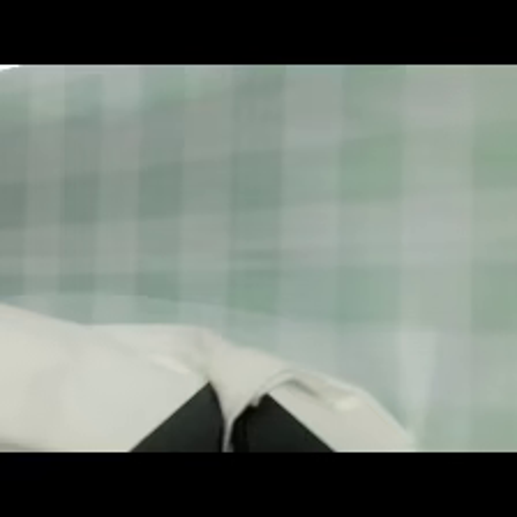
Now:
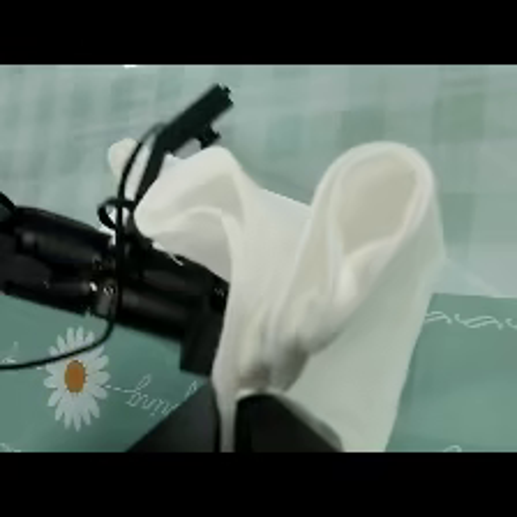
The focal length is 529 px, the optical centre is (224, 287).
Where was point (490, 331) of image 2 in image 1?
out of view
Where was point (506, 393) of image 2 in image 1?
out of view
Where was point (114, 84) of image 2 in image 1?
out of view
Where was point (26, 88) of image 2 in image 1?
out of view
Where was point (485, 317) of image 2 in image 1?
out of view
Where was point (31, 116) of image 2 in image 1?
out of view
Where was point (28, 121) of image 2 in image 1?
out of view
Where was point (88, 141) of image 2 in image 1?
out of view
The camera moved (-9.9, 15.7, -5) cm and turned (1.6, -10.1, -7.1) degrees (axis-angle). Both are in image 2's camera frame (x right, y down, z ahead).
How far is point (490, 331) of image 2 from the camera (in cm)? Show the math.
Match in image 1: out of view, so can't triangulate
Estimated depth ≈ 38.5 cm
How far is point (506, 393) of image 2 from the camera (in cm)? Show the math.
Match in image 1: out of view, so can't triangulate
Estimated depth ≈ 37.4 cm
